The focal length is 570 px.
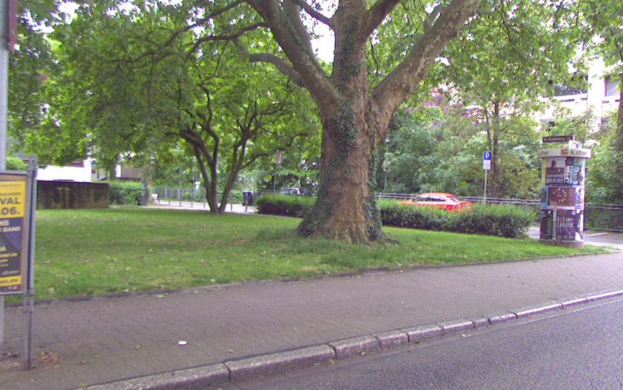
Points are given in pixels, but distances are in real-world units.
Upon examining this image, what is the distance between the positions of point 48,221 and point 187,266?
884cm

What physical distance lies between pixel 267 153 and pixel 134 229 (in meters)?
12.9

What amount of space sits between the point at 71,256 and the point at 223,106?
16.9 meters

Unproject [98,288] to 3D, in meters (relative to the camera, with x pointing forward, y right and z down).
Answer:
(7.36, -2.73, 1.16)

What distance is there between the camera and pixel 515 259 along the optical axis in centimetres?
1282

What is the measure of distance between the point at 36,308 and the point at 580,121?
34.8 m

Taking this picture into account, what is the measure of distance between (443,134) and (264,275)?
31408 mm

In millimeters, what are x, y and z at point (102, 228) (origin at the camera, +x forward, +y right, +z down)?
(15177, -5517, 853)

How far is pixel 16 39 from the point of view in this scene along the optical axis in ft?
16.6

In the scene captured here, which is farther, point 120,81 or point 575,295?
point 120,81

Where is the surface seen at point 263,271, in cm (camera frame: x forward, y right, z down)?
(893, -74, 115)

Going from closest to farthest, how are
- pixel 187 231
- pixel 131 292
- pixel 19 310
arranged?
pixel 19 310
pixel 131 292
pixel 187 231

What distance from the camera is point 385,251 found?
11.3 metres

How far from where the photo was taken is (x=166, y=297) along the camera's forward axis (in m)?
7.39

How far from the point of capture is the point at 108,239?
1272 centimetres

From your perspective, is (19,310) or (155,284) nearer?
(19,310)

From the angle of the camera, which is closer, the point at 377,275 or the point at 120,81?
the point at 377,275

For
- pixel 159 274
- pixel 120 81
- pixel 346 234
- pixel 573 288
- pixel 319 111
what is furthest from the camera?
pixel 120 81

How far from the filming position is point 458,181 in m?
34.9

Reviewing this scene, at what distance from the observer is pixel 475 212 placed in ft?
69.8

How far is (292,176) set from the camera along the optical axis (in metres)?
43.8

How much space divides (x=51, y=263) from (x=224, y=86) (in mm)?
17263

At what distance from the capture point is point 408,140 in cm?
3725
